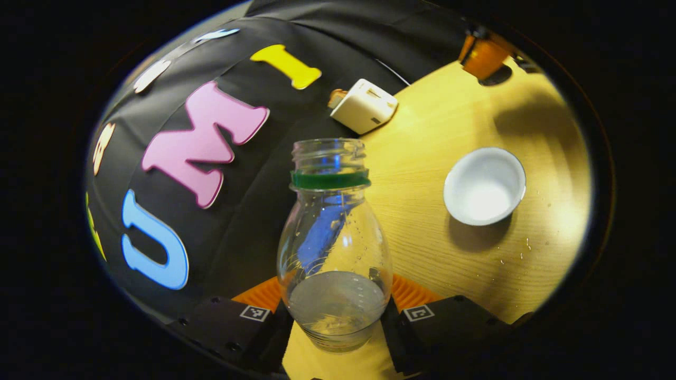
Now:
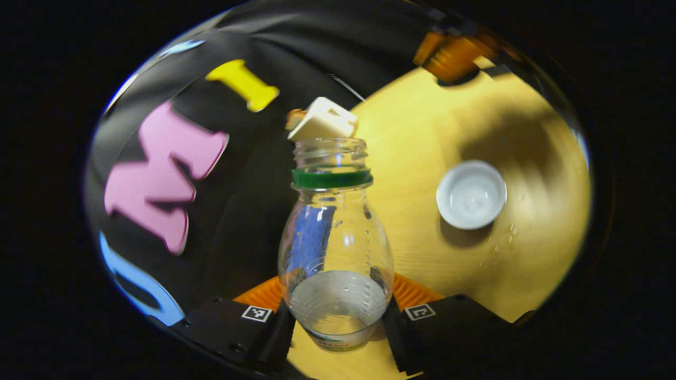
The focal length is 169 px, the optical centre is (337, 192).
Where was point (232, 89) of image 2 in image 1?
[277, 69]
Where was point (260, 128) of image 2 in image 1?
[302, 104]
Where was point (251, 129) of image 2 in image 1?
[293, 104]
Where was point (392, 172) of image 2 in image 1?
[419, 151]
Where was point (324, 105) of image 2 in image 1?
[364, 86]
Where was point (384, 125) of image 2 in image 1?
[420, 109]
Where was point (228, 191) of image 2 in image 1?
[266, 158]
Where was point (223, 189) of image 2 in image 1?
[261, 156]
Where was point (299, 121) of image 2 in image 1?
[339, 100]
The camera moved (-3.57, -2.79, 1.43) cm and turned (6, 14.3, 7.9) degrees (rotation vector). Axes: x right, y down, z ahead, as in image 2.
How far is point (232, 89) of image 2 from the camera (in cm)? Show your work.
Same point in image 1: (277, 69)
Lens distortion: too large to triangulate
Estimated depth ≈ 37.8 cm
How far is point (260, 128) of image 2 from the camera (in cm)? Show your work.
Same point in image 1: (302, 104)
Lens distortion: too large to triangulate
Estimated depth ≈ 46.2 cm
